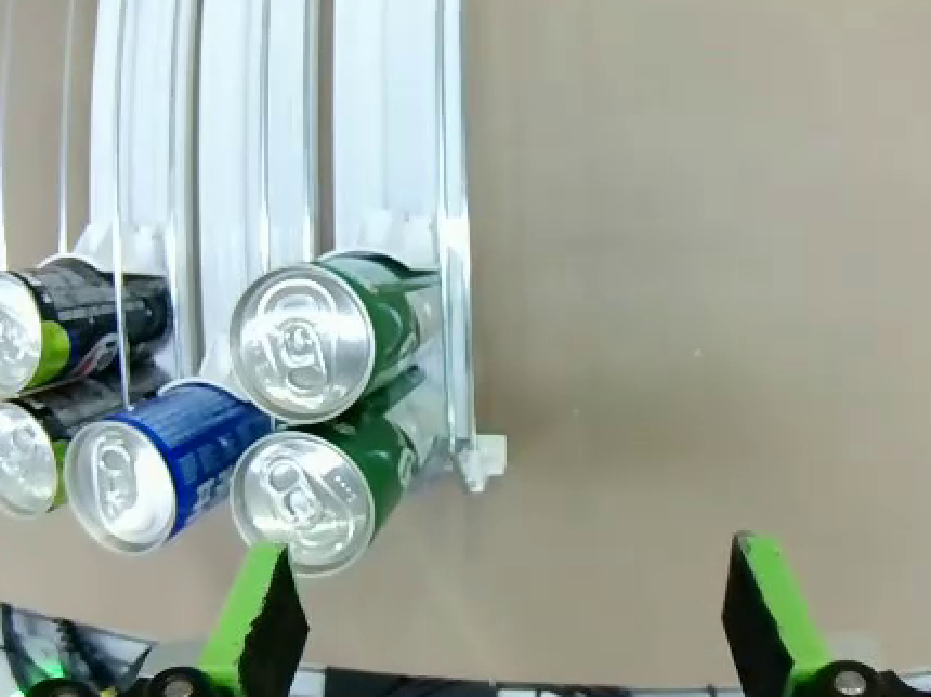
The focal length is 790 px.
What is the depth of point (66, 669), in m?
0.59
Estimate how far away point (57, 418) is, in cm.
29.0
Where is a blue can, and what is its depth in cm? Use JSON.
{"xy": [148, 466], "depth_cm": 25.3}
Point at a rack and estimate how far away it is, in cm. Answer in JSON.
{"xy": [219, 174], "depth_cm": 38.0}
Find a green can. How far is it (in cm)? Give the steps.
Position in the image: (321, 488)
Opposite edges: (323, 426), (376, 535)
Span in the image = sqrt((376 - 323)**2 + (535 - 426)**2) = 121 px
Physical span ~ 4.1 cm
Depth = focal length * physical span / span in the image = 790 * 4.1 / 121 = 26.8 cm
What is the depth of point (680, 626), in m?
0.39
